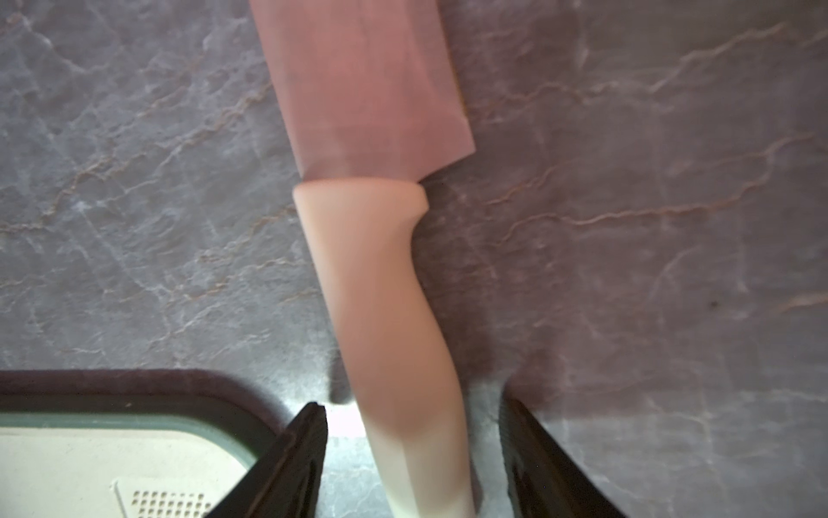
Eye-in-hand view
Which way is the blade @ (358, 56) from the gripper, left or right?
Should be left.

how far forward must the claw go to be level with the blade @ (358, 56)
3.0 cm or so.

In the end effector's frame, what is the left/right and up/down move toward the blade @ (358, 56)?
You'd move 1.5 cm left and 9.8 cm up.

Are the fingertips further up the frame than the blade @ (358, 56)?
No.

